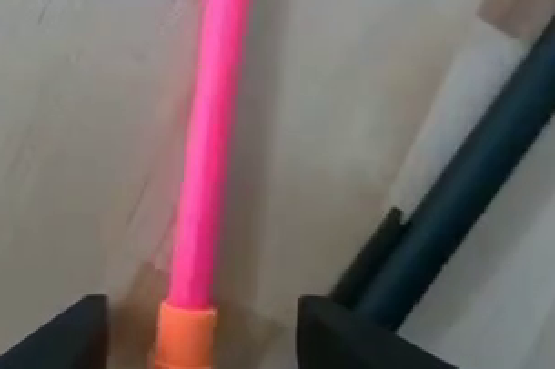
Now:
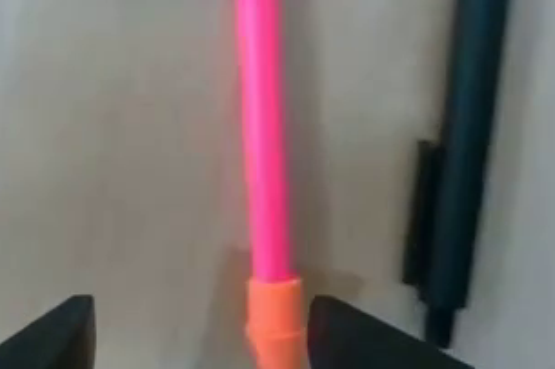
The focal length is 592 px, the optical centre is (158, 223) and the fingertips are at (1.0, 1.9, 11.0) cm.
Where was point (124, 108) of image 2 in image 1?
[57, 102]
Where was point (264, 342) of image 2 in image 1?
out of view
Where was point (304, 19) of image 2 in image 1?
[272, 38]
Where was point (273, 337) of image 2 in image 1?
out of view
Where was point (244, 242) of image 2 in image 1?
[163, 264]
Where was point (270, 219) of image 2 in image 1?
[196, 240]
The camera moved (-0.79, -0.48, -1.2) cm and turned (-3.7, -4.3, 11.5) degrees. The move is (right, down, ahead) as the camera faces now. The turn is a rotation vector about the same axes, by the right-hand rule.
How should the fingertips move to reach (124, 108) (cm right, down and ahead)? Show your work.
In image 1: (57, 102)
Lens distortion: small
Corrected for the turn = (57, 102) rotated by (3.7, 4.3, -11.5) degrees = (75, 82)
Shift in x = 75 - 124 = -49 px
Pixels from centre = 75 - 158 = -83 px
Depth = (focal length · move right - pixels from centre · move ahead) / shift = (592 · (-0.79) - (-83) · (-1.2)) / (-49) = (-467.68 - 99.6) / (-49) = -567.28 / (-49) = 11.6 cm
Right of the camera = (x - centre x) · depth / focal length = (124 - 158) · 11.6 / 592 = -0.7 cm
Down from the camera = (y - centre y) · depth / focal length = (108 - 223) · 11.6 / 592 = -2.3 cm
Offset = (right, down, depth) - fingertips = (-0.7, -2.3, 11.6) - (1.0, 1.9, 11.0) = (-1.7, -4.2, 0.6) cm
Between the fingers? no
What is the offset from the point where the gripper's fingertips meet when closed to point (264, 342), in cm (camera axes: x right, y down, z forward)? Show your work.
In image 1: out of view, so can't triangulate
Depth ≈ 12.1 cm
Right of the camera = (x - centre x) · depth / focal length = (264 - 158) · 12.1 / 592 = 2.2 cm
Down from the camera = (y - centre y) · depth / focal length = (342 - 223) · 12.1 / 592 = 2.4 cm
Offset = (right, down, depth) - fingertips = (2.2, 2.4, 12.1) - (1.0, 1.9, 11.0) = (1.2, 0.5, 1.1) cm
Between the fingers? maybe
